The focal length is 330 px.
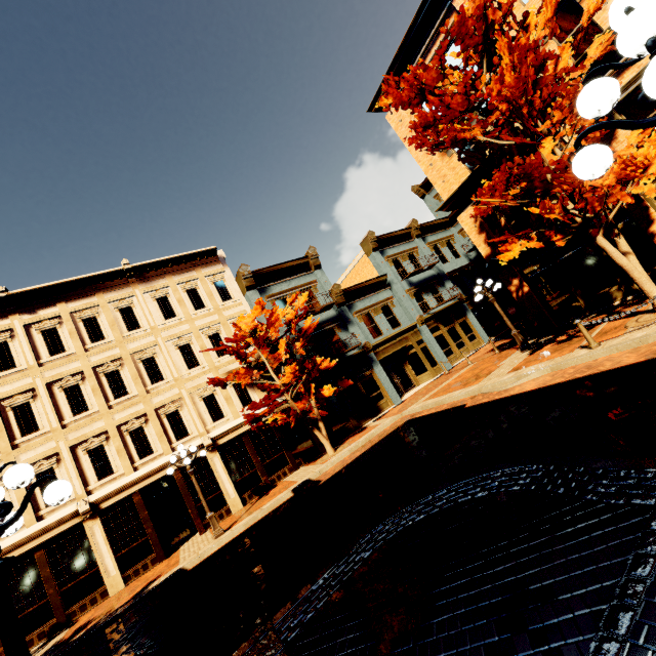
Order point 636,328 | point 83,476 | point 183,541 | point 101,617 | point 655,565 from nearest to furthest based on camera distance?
point 655,565 → point 636,328 → point 101,617 → point 83,476 → point 183,541

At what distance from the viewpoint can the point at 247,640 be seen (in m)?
5.02

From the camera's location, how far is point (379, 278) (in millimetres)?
23188

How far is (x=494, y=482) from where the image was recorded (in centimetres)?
538

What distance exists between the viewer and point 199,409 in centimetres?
1636

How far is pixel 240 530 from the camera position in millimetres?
11688

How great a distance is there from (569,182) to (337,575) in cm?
986

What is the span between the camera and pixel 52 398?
564 inches

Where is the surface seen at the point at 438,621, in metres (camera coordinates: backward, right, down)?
(-3.26, 1.10, 2.92)

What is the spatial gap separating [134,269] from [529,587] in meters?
19.4

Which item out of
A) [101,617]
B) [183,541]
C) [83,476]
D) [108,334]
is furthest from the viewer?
[108,334]

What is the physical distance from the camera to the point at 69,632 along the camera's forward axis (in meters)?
10.9

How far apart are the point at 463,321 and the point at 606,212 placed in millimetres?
17407

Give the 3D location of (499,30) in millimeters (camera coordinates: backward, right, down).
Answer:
(-9477, 4960, -8603)

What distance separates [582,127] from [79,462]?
20.5 metres

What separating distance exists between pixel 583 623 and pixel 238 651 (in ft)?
14.5

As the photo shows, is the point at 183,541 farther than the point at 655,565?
Yes

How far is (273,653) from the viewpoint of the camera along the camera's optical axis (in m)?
4.14

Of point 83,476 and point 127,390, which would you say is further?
point 127,390

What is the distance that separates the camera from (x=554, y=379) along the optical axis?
883 centimetres

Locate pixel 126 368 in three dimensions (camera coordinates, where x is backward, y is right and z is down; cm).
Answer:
(-1587, -974, 196)

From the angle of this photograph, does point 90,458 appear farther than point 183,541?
No

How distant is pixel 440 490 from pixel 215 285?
1678 centimetres
